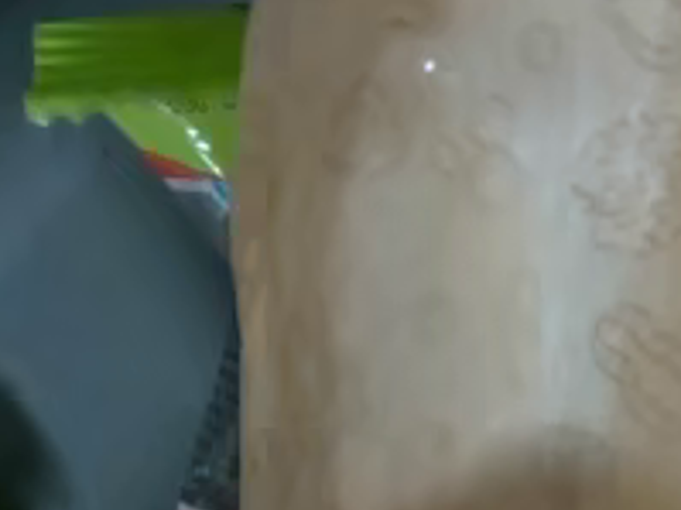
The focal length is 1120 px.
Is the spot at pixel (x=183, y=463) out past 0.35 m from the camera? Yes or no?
No
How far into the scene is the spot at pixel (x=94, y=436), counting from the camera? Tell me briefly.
It's about 0.157 m away.
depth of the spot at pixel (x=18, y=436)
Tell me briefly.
Maybe 0.158 m.
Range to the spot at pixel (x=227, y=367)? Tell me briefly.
It's roughly 0.153 m from the lens.
